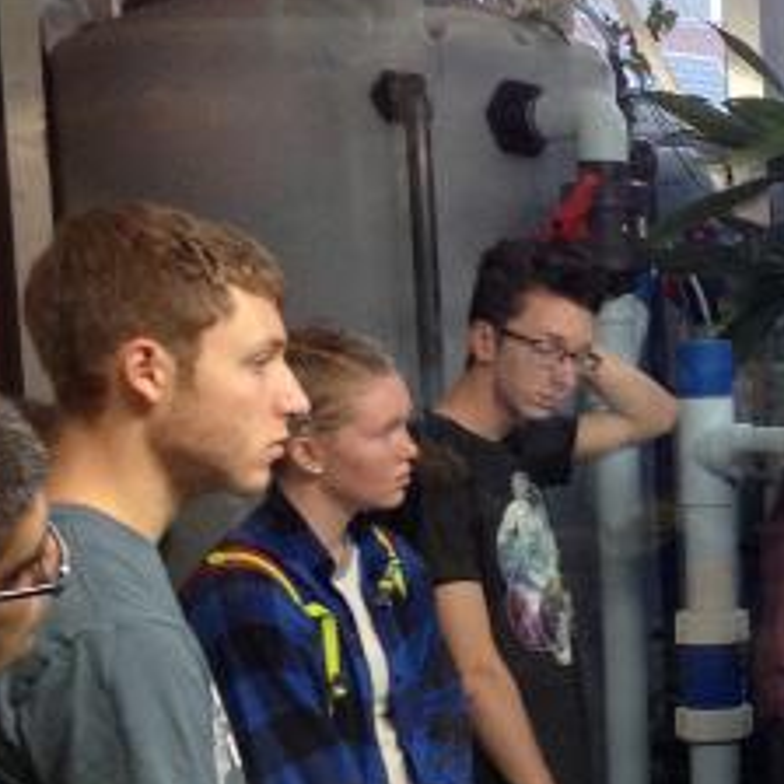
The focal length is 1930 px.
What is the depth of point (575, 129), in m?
2.908
